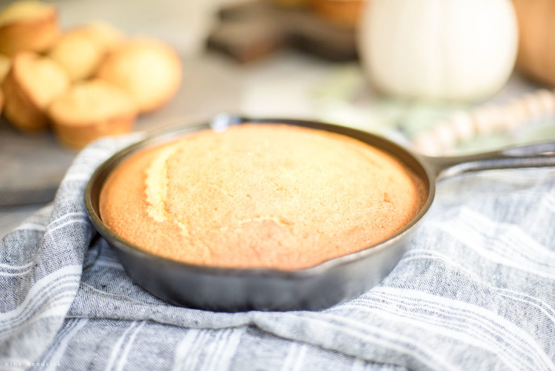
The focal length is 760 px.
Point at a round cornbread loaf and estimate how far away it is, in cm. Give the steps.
Position in the image: (259, 197)
Edge pixels: (99, 202), (421, 192)
Apparent span = √((421 − 99)² + (202 − 192)²) = 322 px
True span ≈ 21.0 cm
Depth = focal length × true span ÷ apparent span = 760 × 21.0 ÷ 322 = 49.6 cm
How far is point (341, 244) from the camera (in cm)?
46.3
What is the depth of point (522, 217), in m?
0.577
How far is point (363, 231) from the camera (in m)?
0.474
